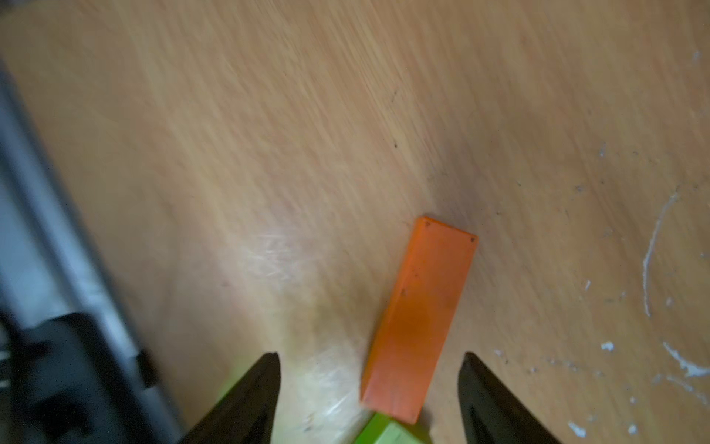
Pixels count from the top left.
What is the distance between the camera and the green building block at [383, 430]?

11.8 cm

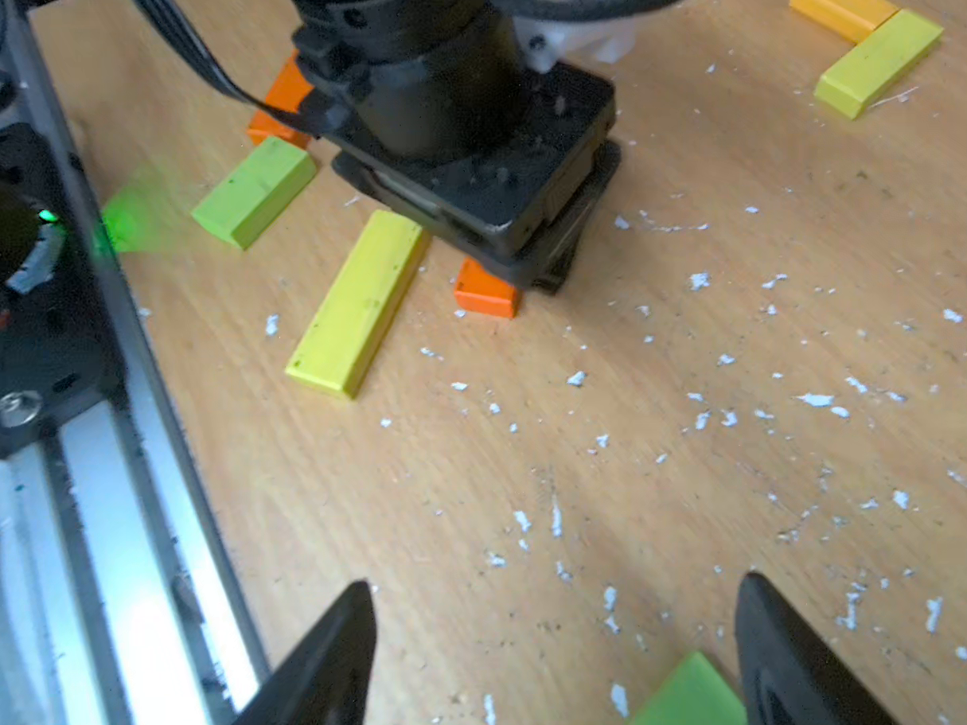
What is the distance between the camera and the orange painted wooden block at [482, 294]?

25.3 cm

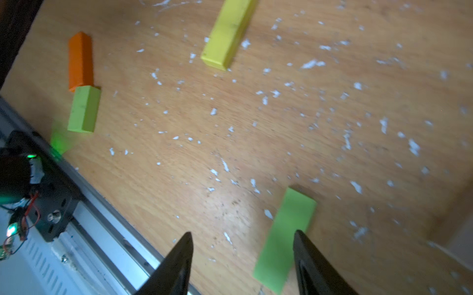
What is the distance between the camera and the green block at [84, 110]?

22.6 cm

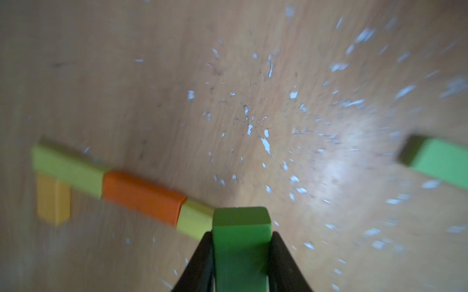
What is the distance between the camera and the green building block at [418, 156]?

12.4 cm

